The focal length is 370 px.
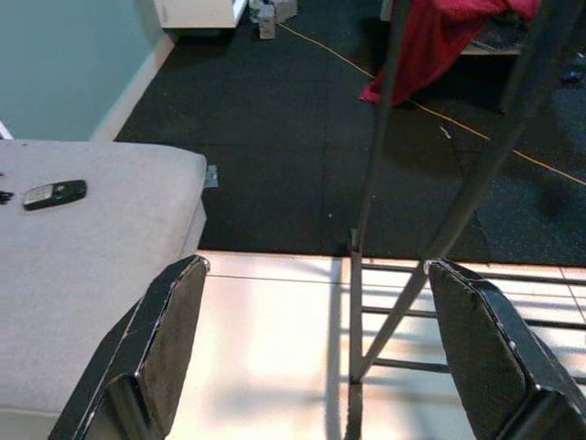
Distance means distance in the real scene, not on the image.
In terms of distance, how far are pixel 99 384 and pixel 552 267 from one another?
3.580 feet

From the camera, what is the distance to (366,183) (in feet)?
2.204

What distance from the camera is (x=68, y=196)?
62.9 centimetres

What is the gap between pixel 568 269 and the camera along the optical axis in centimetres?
92.1

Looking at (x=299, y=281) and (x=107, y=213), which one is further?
(x=299, y=281)

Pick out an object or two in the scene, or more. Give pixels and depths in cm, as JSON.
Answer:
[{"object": "grey cushion", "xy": [82, 247], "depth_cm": 57.1}, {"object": "white tile floor", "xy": [266, 339], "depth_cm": 79.9}]

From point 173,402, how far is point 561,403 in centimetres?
7.6

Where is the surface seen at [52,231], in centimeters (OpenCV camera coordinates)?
(-38.9, 2.0, 59.0)

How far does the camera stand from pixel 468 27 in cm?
108.8

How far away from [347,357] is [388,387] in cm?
9.7

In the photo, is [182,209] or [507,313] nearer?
[507,313]

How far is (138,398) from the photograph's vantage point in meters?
0.068

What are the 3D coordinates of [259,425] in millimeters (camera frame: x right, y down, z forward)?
(-68, 389, 695)

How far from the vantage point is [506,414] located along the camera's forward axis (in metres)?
0.071

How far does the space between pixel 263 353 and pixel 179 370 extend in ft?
2.423

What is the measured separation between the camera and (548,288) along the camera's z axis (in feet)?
2.890

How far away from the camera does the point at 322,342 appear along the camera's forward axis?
0.793 metres
